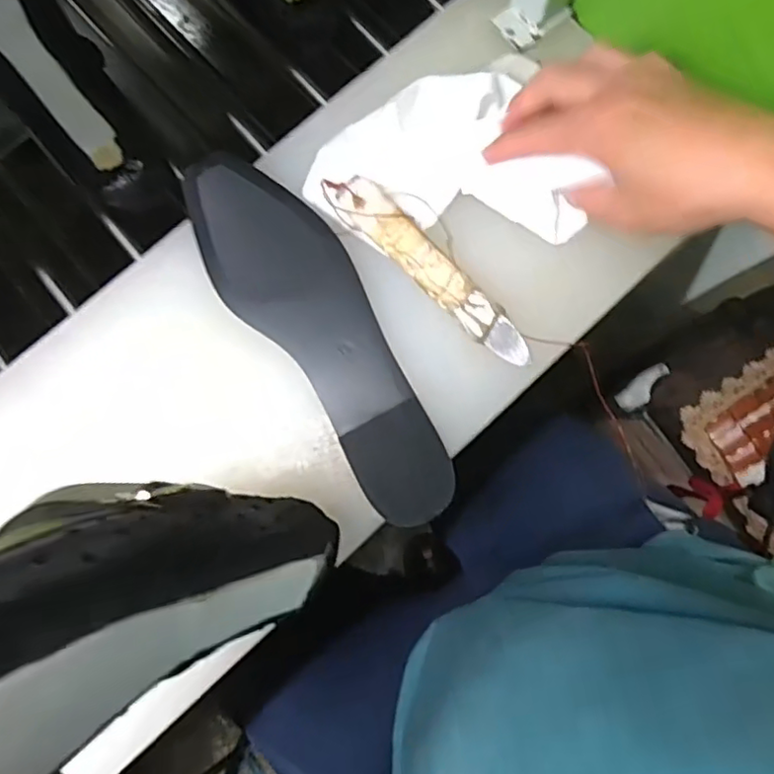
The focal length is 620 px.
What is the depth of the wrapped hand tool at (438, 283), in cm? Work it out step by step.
Edges: (339, 182), (524, 367)
True size across the line of sight ≈ 17.0 cm
Apparent size = sqrt((524 - 339)^2 + (367 - 182)^2) = 262 px
Depth = focal length * true size / apparent size = 620 * 17.0 / 262 = 40.2 cm
